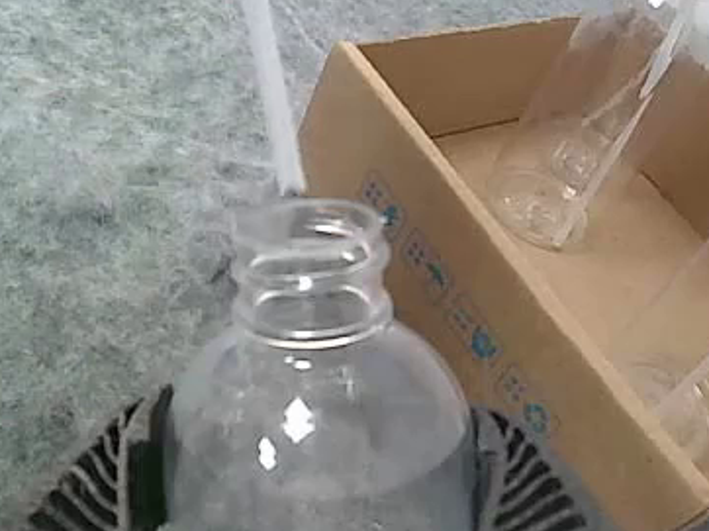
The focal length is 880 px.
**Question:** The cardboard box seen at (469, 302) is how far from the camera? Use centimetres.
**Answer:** 23.3 cm

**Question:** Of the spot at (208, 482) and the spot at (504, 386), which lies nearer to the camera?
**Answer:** the spot at (208, 482)

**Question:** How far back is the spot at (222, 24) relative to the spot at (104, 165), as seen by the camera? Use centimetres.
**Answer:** 5.0 cm

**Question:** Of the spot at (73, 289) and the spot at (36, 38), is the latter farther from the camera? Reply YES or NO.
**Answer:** YES

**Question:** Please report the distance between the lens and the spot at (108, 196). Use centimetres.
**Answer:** 23.7 cm

